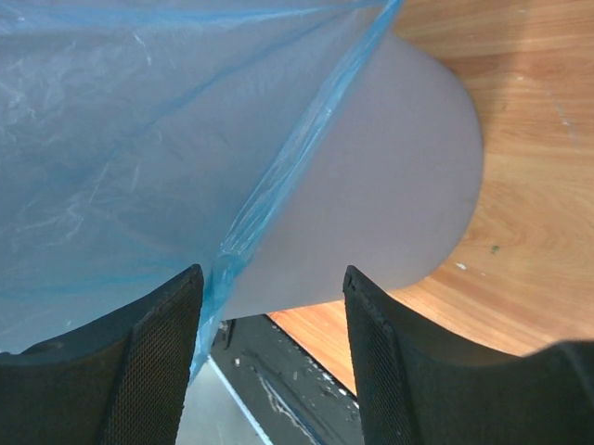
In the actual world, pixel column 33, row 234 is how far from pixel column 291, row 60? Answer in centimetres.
About 10.4 cm
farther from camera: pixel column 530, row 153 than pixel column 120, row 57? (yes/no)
Yes
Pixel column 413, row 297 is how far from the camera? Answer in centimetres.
About 29.5 cm
